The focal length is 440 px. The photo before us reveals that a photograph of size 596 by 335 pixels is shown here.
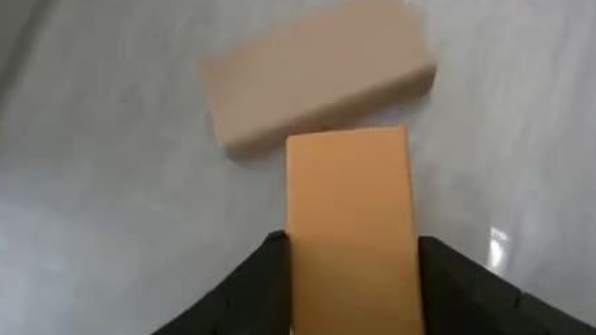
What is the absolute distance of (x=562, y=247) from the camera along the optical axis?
0.360 ft

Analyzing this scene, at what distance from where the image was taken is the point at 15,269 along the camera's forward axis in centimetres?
14.3

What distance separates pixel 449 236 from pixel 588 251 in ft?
0.114

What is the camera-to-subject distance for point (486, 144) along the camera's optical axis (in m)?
0.120

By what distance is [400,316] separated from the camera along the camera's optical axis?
0.094 meters

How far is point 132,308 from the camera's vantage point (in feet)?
0.432

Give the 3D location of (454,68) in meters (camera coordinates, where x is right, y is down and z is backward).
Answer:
(0.046, -0.029, -0.127)

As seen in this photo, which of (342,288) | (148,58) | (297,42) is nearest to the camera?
(342,288)

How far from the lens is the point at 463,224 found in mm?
117

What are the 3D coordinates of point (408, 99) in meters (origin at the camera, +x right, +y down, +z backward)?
(0.032, -0.019, -0.124)

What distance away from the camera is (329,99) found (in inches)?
4.61

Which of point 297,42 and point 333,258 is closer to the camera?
point 333,258

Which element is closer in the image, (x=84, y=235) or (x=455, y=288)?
(x=455, y=288)

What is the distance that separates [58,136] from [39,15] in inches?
1.96

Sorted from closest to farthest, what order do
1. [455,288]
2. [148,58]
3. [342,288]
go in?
[455,288]
[342,288]
[148,58]

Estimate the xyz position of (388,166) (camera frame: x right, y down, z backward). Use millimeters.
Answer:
(21, 0, -103)

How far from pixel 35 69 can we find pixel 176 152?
2.61 inches

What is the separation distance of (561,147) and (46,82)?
167 millimetres

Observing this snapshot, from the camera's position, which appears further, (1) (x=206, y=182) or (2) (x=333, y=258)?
(1) (x=206, y=182)

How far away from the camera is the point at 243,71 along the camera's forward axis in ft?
0.406

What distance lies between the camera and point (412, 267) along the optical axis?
96 mm

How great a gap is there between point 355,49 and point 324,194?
42 millimetres

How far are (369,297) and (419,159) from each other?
45mm
